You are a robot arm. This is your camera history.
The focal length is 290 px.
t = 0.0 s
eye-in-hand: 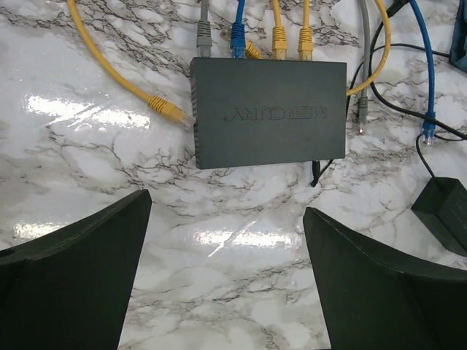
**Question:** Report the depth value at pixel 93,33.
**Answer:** 245 mm.

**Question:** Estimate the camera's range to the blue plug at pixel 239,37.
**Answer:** 264 mm.

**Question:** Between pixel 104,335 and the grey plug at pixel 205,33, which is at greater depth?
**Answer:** The grey plug at pixel 205,33.

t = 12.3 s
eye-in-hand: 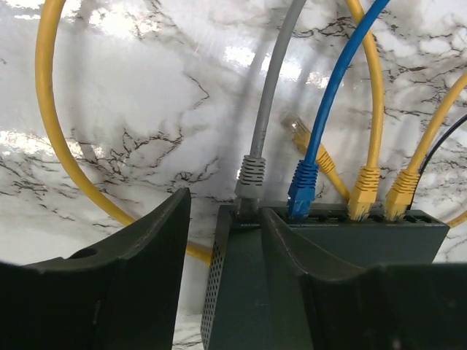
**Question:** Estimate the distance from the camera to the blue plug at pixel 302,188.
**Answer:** 158 mm.

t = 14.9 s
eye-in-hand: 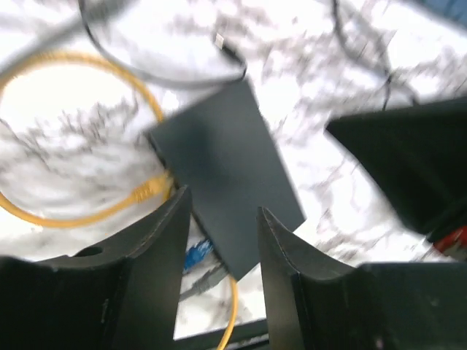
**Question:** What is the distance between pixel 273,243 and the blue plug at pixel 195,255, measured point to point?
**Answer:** 167 mm.

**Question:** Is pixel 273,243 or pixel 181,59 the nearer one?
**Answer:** Pixel 273,243.

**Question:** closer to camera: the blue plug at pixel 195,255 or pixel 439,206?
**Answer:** Pixel 439,206.

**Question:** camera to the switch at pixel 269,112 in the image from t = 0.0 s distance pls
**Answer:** 275 mm.

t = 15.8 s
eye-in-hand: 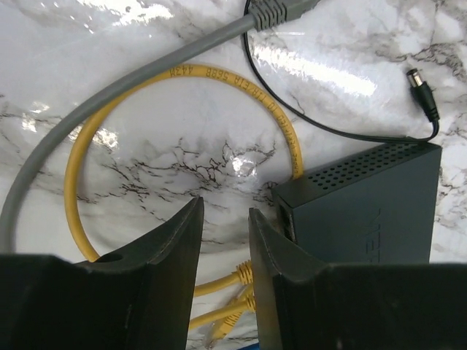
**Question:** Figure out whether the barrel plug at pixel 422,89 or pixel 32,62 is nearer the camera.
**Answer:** Pixel 32,62.

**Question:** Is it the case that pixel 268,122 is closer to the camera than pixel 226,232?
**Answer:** Yes.

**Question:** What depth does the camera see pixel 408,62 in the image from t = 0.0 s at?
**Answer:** 360 mm.

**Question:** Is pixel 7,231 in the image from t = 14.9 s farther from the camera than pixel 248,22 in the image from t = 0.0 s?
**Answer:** No.

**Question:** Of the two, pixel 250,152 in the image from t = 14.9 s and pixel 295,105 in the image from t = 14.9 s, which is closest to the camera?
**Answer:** Pixel 250,152 in the image from t = 14.9 s.

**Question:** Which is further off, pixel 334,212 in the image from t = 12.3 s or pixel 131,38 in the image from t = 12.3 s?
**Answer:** Pixel 334,212 in the image from t = 12.3 s.

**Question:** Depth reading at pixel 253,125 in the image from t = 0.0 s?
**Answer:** 271 mm.

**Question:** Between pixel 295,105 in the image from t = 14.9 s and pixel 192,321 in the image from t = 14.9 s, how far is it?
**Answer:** 249 mm.

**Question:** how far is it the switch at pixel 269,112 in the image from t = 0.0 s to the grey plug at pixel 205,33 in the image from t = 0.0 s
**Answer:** 92 mm.

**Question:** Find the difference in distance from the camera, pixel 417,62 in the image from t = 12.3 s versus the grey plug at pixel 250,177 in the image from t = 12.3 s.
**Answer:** 31 mm.

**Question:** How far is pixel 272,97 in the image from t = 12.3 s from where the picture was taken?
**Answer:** 147 mm.

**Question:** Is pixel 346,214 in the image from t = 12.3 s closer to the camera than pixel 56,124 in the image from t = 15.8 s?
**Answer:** No.

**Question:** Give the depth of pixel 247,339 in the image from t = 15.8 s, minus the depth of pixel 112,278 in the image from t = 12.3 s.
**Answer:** 168 mm.

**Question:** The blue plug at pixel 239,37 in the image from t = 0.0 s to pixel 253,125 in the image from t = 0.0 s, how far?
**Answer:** 83 mm.

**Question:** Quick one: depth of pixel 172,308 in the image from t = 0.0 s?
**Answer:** 292 mm.

